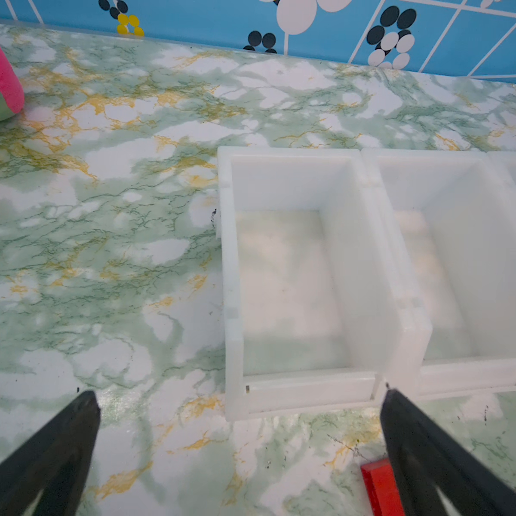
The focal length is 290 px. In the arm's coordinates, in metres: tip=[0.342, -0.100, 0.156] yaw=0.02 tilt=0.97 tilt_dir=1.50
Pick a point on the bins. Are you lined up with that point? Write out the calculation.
Bins: at (231, 267)
Going straight down, the gripper lands at: (212, 408)
Error right in the picture ≈ 0.007 m
Error up in the picture ≈ 0.075 m
Picture right, in the arm's axes = (cos(yaw), sin(yaw)) = (cos(0.02), sin(0.02)) = (1.000, 0.020)
Picture up, in the arm's axes = (-sin(yaw), cos(yaw)) = (-0.020, 1.000)
Move = error right × picture right + error up × picture up = 0.007 × (1.000, 0.020) + 0.075 × (-0.020, 1.000) = (0.005, 0.075) m
New position = tip + move = (0.342, -0.100) + (0.005, 0.075) = (0.347, -0.025) m
Length of the move = √(0.005² + 0.075²) = 0.075 m
Lined up (within 0.02 m)? 0.075 ≥ 0.02, so no
